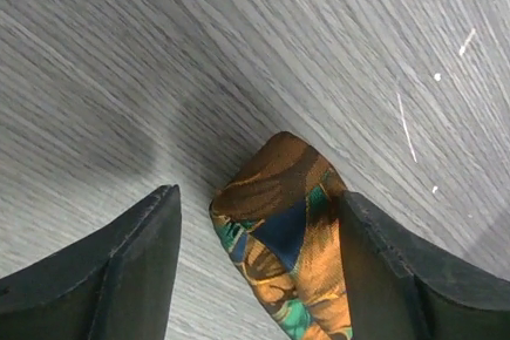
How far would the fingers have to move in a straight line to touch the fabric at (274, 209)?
6 millimeters
